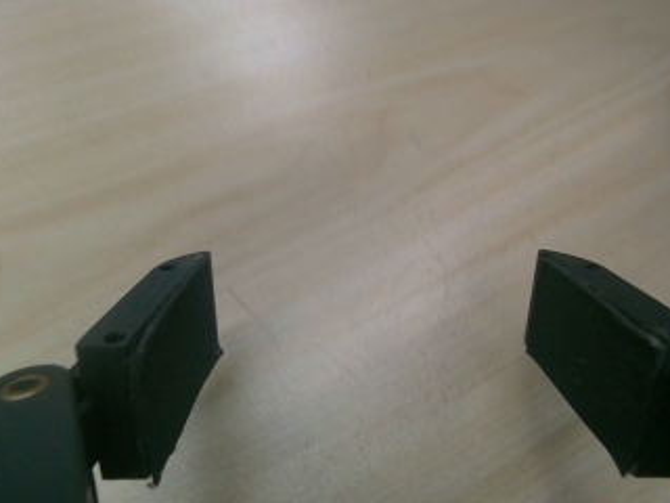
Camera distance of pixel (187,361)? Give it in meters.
It's about 0.080 m away.

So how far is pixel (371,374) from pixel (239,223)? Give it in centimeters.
I get 6.0 cm.

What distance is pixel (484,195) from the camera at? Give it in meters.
About 0.149 m.

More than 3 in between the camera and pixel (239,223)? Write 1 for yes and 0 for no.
1

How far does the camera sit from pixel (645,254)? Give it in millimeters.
Pixel (645,254) sits about 141 mm away.

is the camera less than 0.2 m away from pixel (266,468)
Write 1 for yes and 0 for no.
1

